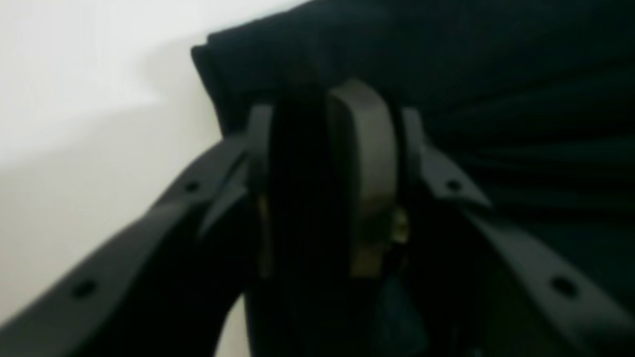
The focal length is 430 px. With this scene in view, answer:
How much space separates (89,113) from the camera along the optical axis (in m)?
0.127

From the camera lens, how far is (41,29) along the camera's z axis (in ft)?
0.398

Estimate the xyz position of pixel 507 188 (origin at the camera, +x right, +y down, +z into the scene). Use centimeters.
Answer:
(5.3, 0.3, 11.9)

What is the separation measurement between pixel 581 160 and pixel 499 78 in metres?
0.032

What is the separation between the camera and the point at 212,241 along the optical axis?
0.261 feet

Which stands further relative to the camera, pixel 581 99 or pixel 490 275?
pixel 581 99

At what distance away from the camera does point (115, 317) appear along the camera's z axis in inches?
2.21

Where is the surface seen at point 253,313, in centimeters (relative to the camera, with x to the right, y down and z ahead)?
(-1.7, 3.6, 12.2)

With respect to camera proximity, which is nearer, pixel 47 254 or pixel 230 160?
pixel 230 160

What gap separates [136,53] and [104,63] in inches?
0.40

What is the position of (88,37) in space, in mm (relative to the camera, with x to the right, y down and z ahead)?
(-64, -40, 121)

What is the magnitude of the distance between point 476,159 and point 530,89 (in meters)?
0.024

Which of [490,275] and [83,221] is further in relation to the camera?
[83,221]

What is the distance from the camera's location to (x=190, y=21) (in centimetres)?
11.5

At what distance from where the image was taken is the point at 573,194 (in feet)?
0.390

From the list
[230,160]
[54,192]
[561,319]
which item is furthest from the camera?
[54,192]

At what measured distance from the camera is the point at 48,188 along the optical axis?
0.442 ft

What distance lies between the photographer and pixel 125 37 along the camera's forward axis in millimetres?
119

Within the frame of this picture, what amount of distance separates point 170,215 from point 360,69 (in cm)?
6.4

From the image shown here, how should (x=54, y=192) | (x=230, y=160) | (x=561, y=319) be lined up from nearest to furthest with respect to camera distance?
(x=561, y=319)
(x=230, y=160)
(x=54, y=192)

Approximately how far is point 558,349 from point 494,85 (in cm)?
8.0

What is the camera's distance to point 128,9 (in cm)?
11.7
